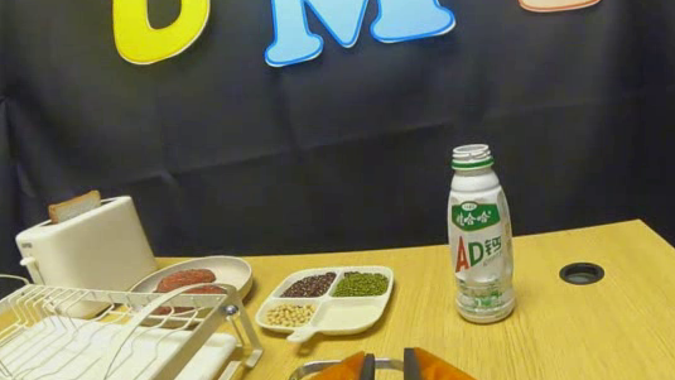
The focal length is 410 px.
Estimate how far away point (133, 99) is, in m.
0.739
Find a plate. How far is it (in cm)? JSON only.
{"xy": [347, 312], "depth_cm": 44.8}
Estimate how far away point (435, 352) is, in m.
0.368
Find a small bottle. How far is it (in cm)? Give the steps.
Location: (481, 221)
Edges: (448, 235), (511, 231)
Apparent span = sqrt((511 - 448)^2 + (235 - 231)^2) = 63 px
Actual span ≈ 6.0 cm
Distance = focal length * actual span / apparent span = 410 * 6.0 / 63 = 39.0 cm
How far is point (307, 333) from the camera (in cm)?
40.0
